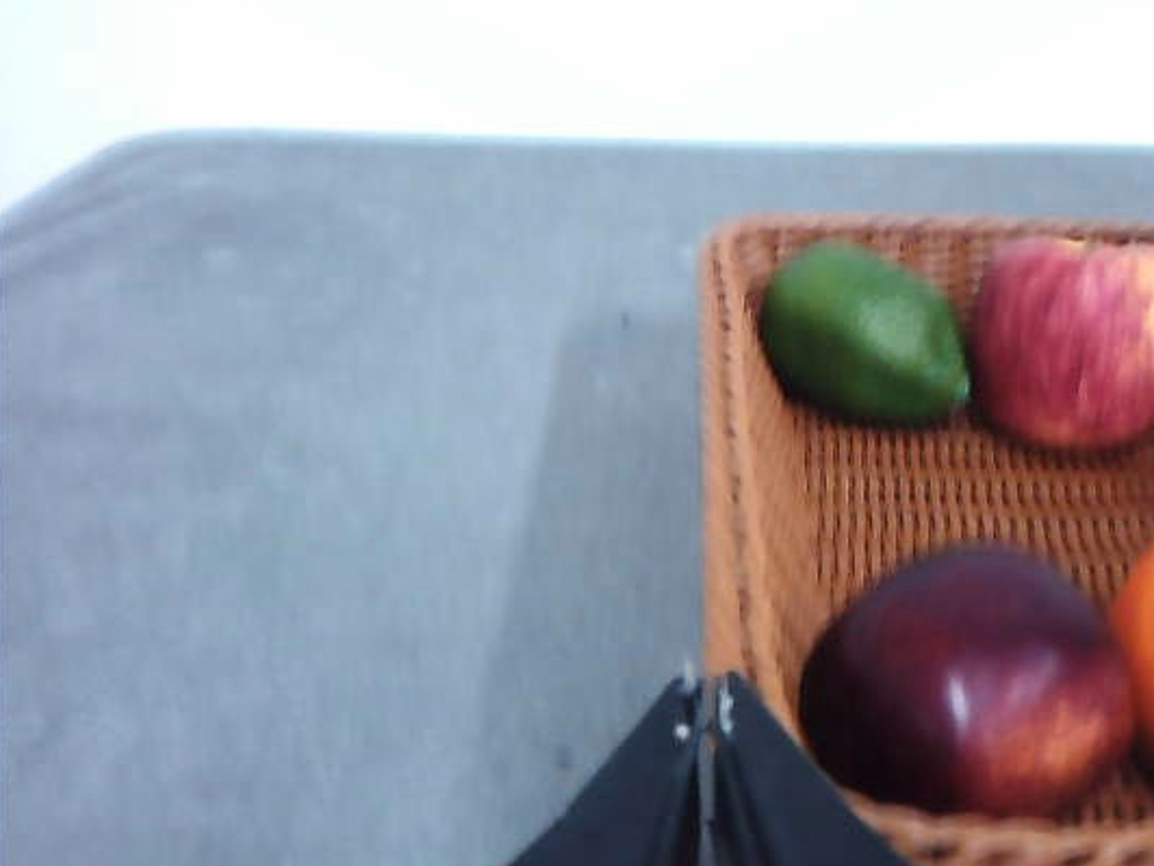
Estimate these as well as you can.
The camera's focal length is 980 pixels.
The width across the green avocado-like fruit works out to 3.1 inches.
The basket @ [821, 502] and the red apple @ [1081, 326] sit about 4.0 inches from each other.
